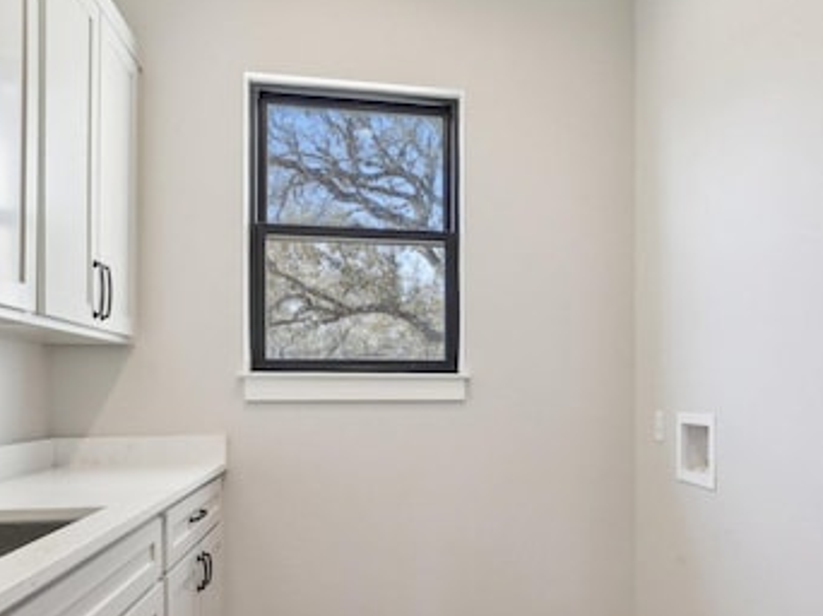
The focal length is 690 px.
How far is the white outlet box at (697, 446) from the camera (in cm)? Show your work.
Endpoints: (697, 413), (697, 486)
True size ≈ 28.3 cm
Size in the image = 486 - 413 = 73 px
Depth = focal length · true size / size in the image = 690 · 28.3 / 73 = 267.5 cm
